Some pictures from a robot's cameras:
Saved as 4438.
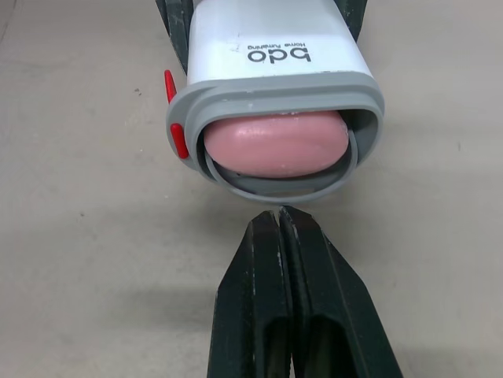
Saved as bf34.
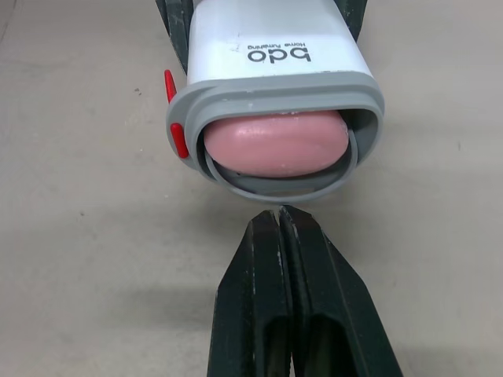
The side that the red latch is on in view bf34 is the left.
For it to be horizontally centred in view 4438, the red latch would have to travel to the right.
